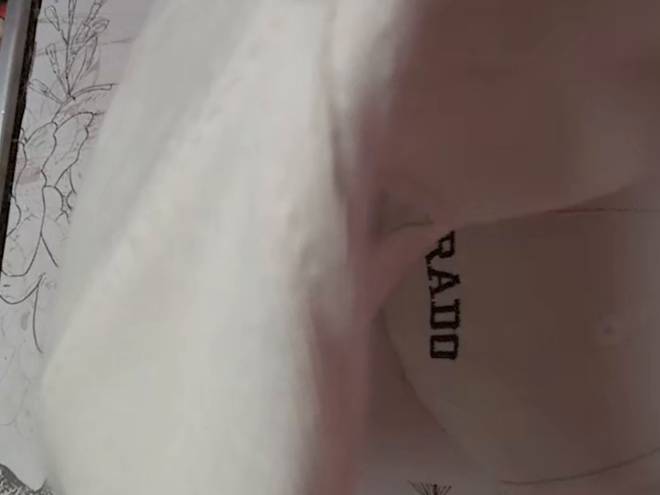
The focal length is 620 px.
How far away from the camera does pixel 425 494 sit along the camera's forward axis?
28.2 cm

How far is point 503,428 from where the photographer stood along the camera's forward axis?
9.23 inches

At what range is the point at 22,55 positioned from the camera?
0.336m

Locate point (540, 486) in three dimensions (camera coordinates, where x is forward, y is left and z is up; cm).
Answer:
(23.2, -6.6, -7.5)

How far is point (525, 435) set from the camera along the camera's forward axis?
228mm

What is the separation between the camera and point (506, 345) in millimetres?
227

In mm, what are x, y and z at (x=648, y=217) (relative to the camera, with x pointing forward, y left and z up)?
(211, -89, 8)

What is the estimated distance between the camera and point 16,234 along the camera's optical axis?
303mm

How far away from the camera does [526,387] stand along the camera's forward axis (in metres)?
0.223

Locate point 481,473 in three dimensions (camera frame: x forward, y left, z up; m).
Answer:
(0.286, -0.059, -0.089)

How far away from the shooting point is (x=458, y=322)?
242 millimetres

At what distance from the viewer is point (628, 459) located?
0.212 metres
